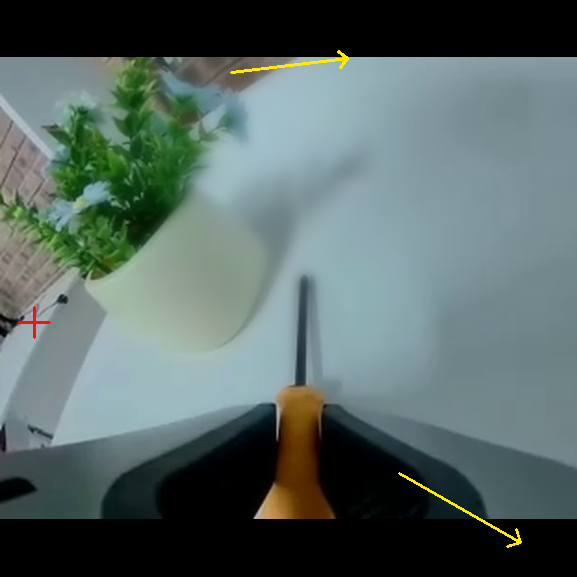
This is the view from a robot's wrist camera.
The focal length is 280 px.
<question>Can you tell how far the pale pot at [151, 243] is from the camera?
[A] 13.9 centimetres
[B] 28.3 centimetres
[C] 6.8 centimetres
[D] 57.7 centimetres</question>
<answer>A</answer>
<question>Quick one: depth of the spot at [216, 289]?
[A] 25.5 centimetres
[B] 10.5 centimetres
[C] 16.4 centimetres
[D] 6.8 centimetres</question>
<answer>C</answer>
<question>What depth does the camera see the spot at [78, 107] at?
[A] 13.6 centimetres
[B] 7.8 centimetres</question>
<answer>A</answer>
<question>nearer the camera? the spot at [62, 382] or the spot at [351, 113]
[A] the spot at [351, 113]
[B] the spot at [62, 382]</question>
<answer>A</answer>
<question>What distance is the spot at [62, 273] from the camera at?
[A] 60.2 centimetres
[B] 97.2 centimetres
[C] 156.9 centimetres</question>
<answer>B</answer>
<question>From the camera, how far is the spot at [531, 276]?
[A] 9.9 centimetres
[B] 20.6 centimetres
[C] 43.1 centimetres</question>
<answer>A</answer>
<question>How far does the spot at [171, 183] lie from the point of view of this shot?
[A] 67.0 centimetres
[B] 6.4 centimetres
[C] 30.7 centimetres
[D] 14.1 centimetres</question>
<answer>D</answer>
